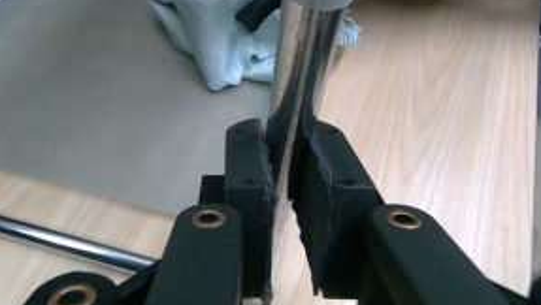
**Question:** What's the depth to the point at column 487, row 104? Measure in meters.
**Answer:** About 0.281 m.

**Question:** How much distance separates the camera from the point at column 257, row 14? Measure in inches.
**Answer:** About 10.3 in.

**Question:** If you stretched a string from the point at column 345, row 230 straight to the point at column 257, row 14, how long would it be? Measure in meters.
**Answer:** About 0.212 m.

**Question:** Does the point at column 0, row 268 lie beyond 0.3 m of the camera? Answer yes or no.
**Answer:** No.

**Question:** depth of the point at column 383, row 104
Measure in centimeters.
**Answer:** About 27.4 cm.

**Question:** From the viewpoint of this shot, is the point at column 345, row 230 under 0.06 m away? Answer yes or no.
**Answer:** No.

